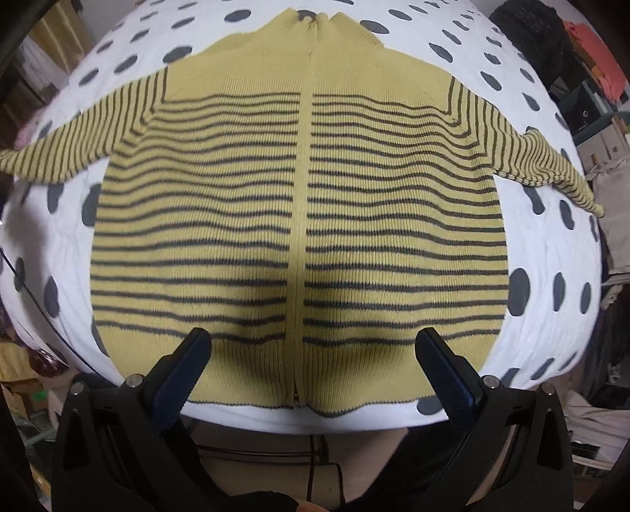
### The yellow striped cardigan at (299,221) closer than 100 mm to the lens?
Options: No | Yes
No

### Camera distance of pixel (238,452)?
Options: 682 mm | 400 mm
400 mm

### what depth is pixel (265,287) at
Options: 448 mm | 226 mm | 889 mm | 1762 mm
226 mm

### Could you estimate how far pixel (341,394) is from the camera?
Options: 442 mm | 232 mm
232 mm

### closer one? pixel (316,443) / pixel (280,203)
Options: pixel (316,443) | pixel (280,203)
pixel (280,203)

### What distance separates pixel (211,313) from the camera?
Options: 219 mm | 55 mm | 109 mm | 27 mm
219 mm

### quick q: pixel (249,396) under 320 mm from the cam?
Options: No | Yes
Yes

